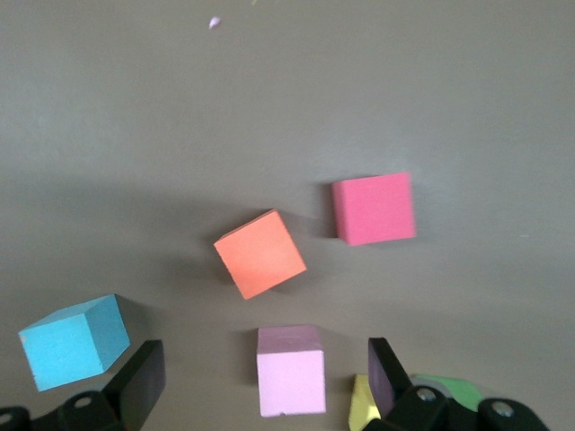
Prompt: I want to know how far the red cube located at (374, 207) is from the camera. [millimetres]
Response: Around 305 mm.

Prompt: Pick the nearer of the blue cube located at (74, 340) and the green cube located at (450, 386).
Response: The blue cube.

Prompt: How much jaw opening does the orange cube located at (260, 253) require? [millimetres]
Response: Around 61 mm.

